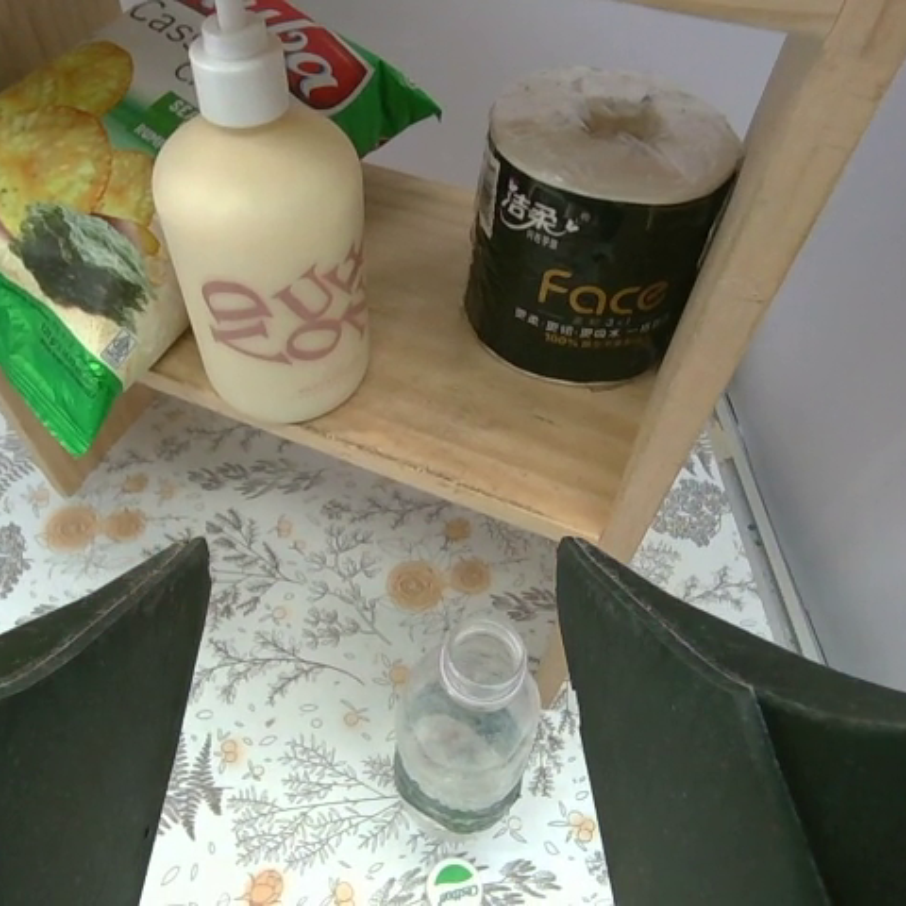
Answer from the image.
Prompt: Someone sees this photo directly on a screen. Which half, right or left, should they look at to find the white pump bottle @ (259, 178)? Format: JSON
Response: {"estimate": "left"}

Prompt: Holding the white pump bottle @ (259, 178) still, which way must the gripper be shifted, right or left as the camera sees it, to end up at the white pump bottle @ (259, 178)? Format: JSON
Response: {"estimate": "left"}

